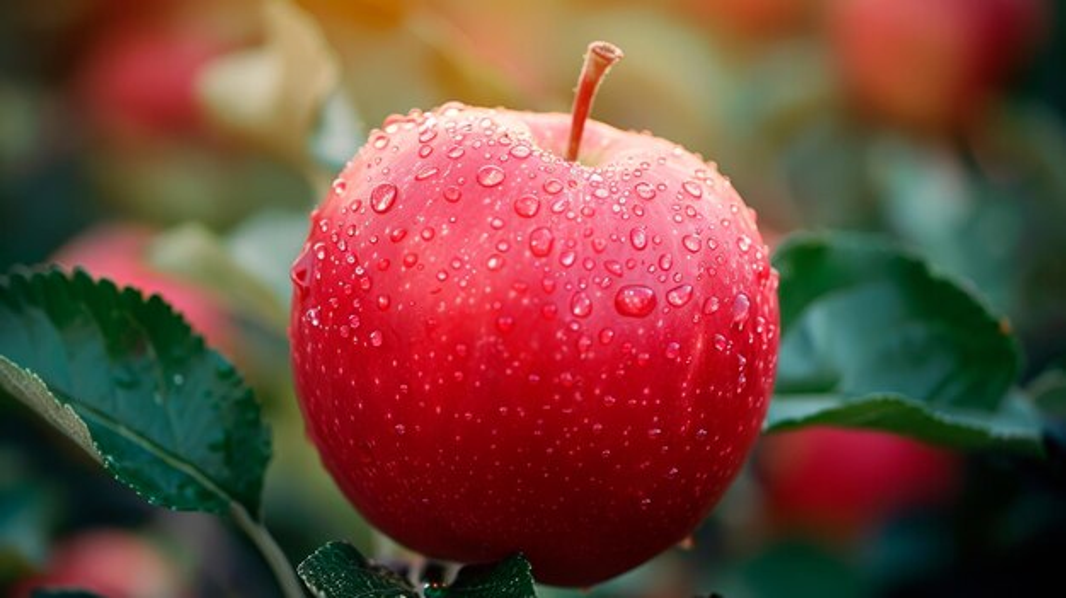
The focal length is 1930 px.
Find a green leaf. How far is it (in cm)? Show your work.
Pixel: (893, 350)
Endpoints: (780, 288), (1039, 428)
Size in the image = √((1039 − 780)² + (428 − 288)²) = 294 px
Physical size ≈ 6.0 cm
Depth = focal length × physical size ÷ size in the image = 1930 × 6.0 ÷ 294 = 39.4 cm
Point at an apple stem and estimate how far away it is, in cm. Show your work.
Pixel: (588, 89)
Endpoints: (567, 159), (605, 41)
Size in the image = √((605 − 567)² + (159 − 41)²) = 124 px
Physical size ≈ 2.1 cm
Depth = focal length × physical size ÷ size in the image = 1930 × 2.1 ÷ 124 = 32.7 cm
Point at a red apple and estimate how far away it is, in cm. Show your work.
Pixel: (535, 336)
Endpoints: (315, 224), (750, 443)
Size in the image = √((750 − 315)² + (443 − 224)²) = 487 px
Physical size ≈ 7.8 cm
Depth = focal length × physical size ÷ size in the image = 1930 × 7.8 ÷ 487 = 30.9 cm
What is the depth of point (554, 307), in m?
0.301
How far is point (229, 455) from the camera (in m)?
0.350
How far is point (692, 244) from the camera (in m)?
0.311
